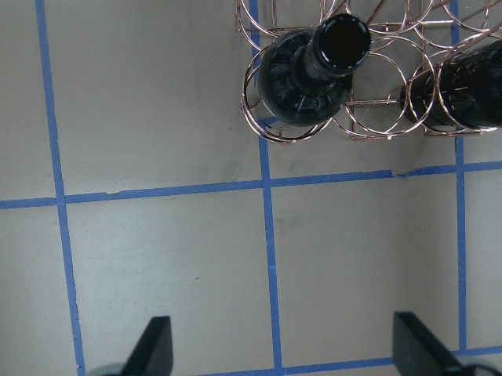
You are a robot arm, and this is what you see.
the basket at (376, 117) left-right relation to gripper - Right.
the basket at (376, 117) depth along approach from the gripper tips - 0.284 m.
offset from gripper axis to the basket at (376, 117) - Right 0.135 m and up 0.117 m.
